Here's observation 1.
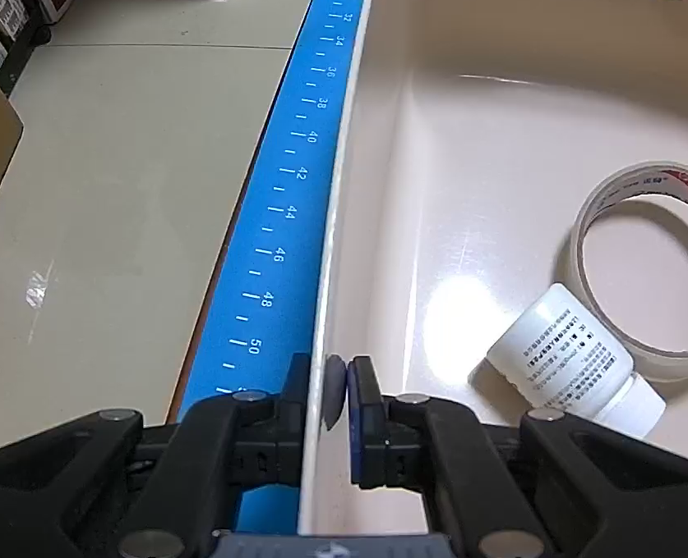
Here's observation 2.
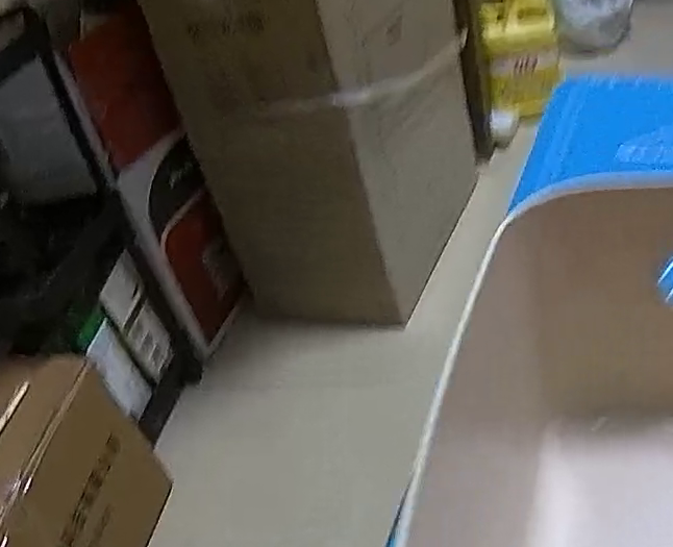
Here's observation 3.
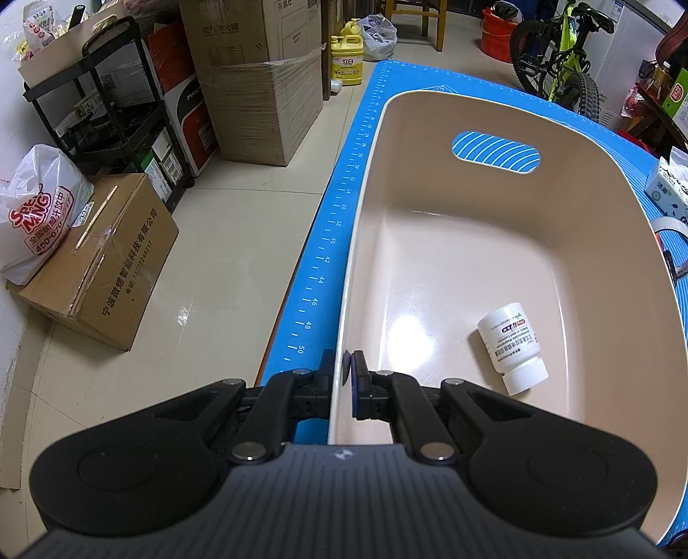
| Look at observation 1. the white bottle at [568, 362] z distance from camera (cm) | 19.2 |
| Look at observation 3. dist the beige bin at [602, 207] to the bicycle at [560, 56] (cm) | 93.4 |
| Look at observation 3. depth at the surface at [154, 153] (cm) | 74.1 |
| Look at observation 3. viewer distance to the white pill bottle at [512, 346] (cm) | 19.6 |
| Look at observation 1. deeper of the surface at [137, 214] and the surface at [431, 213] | surface at [137, 214] |
